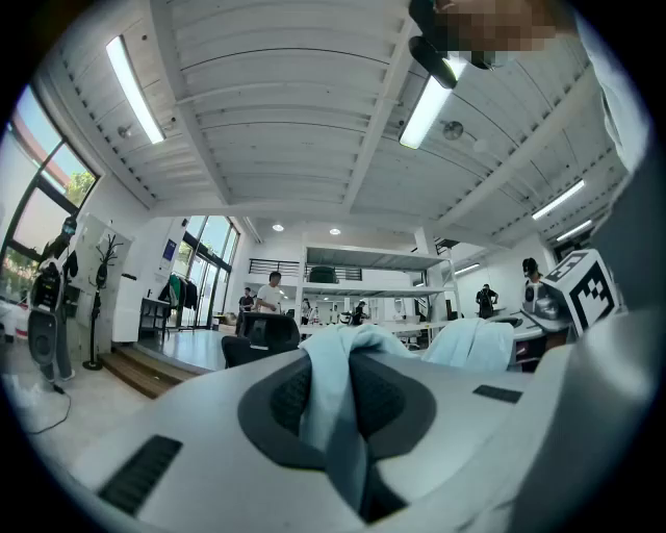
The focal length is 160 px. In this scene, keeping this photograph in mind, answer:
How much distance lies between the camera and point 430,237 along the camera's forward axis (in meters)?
2.575

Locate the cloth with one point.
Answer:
(336, 402)

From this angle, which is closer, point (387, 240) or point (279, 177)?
point (279, 177)

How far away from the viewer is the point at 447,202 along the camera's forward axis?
2.294 m

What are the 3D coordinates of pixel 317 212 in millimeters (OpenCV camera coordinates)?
(-217, -792, 2402)

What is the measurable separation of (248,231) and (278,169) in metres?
6.519

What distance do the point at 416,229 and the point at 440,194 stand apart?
78.6 centimetres

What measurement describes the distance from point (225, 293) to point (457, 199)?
826.2 cm

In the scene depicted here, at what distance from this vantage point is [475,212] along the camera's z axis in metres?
2.401

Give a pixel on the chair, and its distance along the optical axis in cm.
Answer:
(261,337), 65.7 cm

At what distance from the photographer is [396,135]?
4.518ft

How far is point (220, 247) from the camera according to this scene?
548.1 cm

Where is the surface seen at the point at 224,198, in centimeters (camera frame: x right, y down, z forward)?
(-166.3, -100.7, 206.2)

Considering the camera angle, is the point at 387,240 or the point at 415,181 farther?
the point at 387,240

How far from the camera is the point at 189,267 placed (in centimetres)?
381.0

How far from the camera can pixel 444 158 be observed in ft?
5.048

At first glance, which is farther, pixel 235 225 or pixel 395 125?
pixel 235 225

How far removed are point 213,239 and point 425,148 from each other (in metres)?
6.504

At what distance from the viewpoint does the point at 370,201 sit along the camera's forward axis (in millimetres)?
2479
